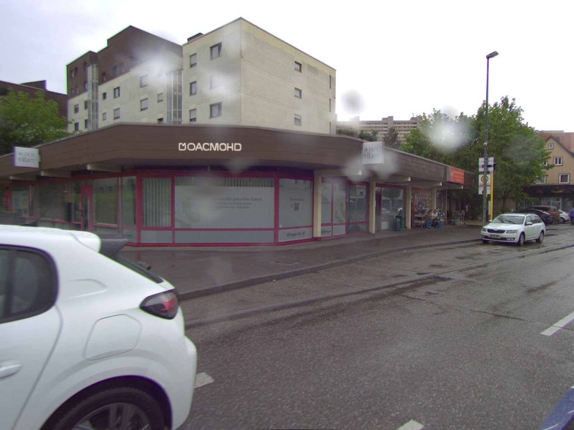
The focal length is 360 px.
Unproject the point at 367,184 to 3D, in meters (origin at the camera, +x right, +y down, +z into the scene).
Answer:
(4.28, -1.58, 18.78)

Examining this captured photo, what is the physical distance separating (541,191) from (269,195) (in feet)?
146

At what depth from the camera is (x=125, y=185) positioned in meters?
14.2

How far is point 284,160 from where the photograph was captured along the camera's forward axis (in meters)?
12.3

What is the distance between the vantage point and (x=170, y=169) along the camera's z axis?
13095 millimetres

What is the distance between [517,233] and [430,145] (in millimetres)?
18641

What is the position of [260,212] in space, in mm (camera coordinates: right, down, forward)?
(-975, -91, 13429)

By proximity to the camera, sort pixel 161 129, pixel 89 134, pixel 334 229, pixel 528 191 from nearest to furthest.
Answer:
1. pixel 161 129
2. pixel 89 134
3. pixel 334 229
4. pixel 528 191

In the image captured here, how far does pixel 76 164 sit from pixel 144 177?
3.27 metres

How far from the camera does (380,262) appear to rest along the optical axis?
10368mm

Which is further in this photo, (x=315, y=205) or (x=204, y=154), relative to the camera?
(x=315, y=205)

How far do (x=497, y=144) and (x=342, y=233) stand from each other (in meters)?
18.8

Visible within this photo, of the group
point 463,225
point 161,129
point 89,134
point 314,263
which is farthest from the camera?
point 463,225

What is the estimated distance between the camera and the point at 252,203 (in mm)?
13391

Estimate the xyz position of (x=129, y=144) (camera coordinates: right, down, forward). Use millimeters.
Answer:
(-5113, -2196, 11736)

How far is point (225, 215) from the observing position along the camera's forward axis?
13315 millimetres

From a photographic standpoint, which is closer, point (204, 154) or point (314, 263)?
point (314, 263)

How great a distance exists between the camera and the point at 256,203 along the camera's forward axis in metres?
13.4

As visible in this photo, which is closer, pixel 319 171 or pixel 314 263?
pixel 314 263

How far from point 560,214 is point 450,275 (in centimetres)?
3539

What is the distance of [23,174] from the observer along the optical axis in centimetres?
2005

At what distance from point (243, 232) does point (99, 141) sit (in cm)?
570

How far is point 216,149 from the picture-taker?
39.2 ft
